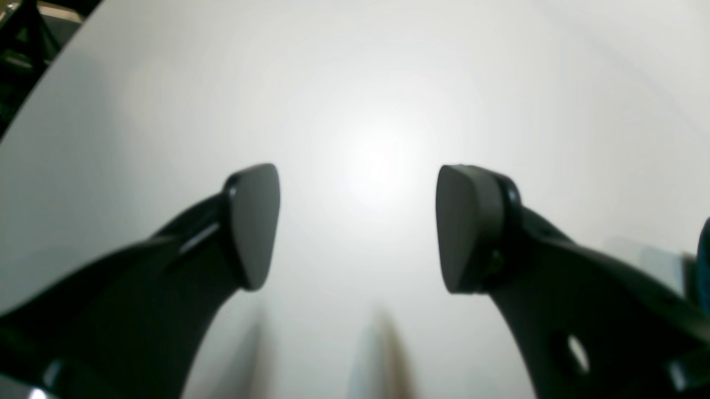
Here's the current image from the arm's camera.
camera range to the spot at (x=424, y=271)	7.4 inches
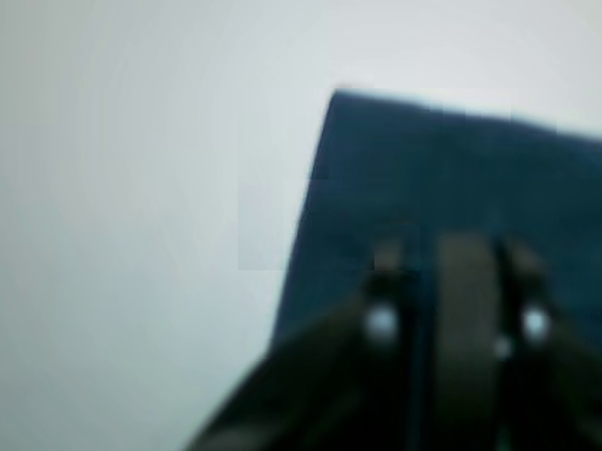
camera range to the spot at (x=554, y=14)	6.5 inches
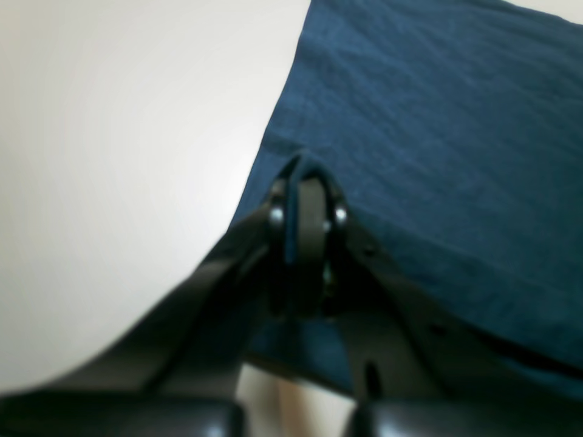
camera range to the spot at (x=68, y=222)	7.2 inches
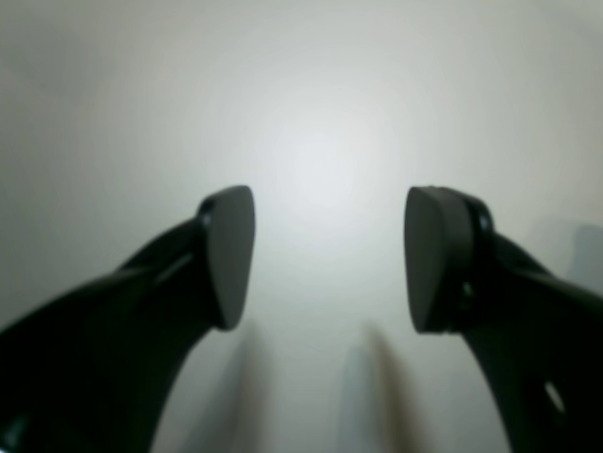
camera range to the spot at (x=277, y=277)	7.0 inches
